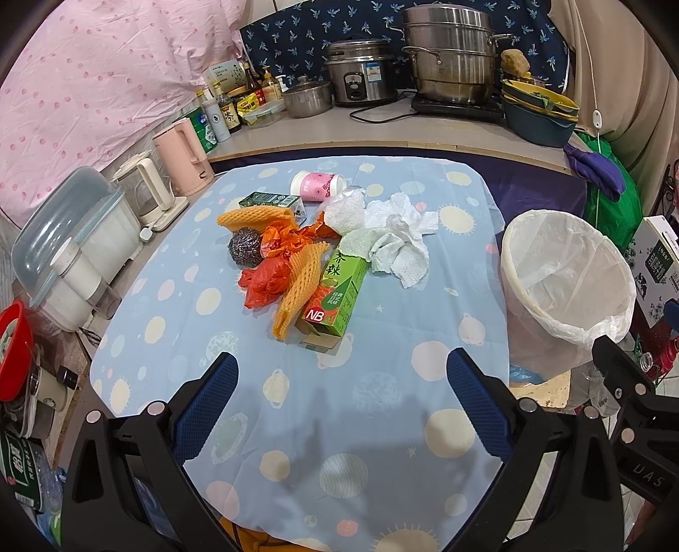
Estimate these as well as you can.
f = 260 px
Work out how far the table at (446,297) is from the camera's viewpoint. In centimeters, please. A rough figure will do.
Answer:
Roughly 30 cm.
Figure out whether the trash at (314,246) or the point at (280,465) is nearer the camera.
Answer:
The point at (280,465) is closer.
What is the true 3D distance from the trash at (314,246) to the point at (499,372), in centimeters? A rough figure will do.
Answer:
It comes to 27 cm.
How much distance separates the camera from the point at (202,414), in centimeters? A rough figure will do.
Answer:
The camera is 7 cm from the point at (202,414).
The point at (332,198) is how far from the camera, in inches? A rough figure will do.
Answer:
I'd say 16 in.
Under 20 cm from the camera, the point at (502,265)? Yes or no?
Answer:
No
